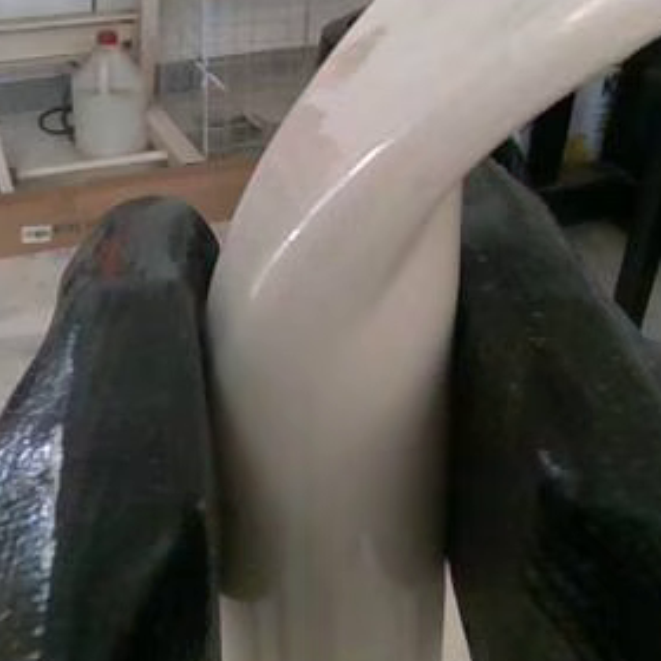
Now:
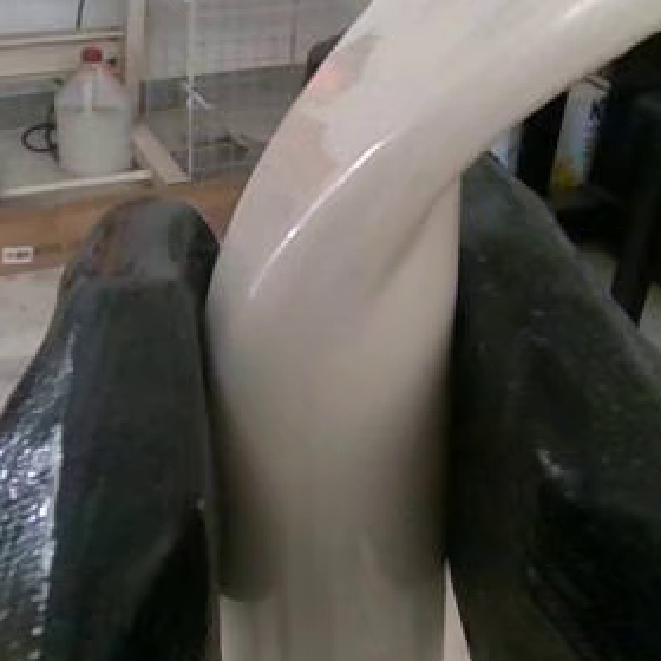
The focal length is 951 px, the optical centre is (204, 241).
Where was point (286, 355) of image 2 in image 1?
moved
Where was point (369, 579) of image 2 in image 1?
on the gripper
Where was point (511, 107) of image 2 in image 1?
on the gripper
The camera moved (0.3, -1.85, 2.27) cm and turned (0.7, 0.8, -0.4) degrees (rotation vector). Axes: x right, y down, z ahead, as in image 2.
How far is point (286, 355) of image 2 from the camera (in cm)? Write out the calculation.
Match in image 1: it moved, so can't triangulate
Depth ~ 6.7 cm
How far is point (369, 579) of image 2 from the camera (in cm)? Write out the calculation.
Match in image 1: it moves with the camera, so can't triangulate
Depth ~ 7.7 cm
